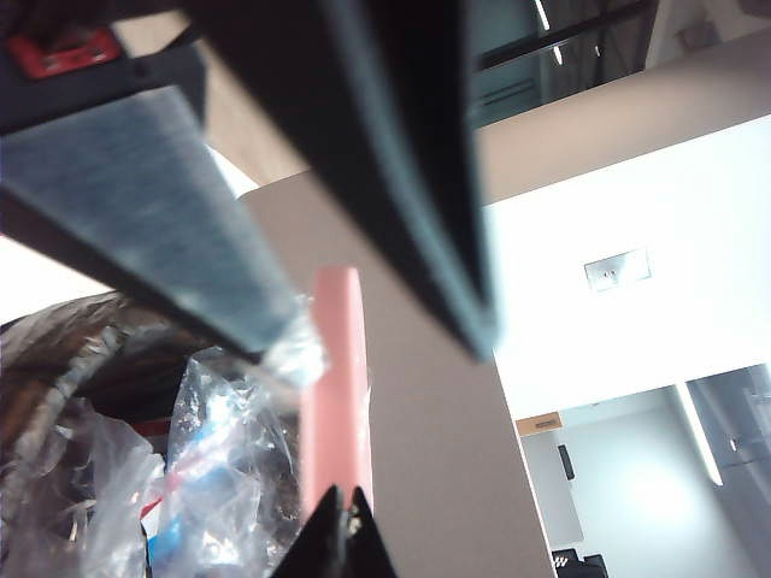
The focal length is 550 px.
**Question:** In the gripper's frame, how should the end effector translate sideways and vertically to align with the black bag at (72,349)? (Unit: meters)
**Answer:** 0.088 to the left, then 0.021 down

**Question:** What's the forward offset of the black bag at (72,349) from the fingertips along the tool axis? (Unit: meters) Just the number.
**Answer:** 0.067

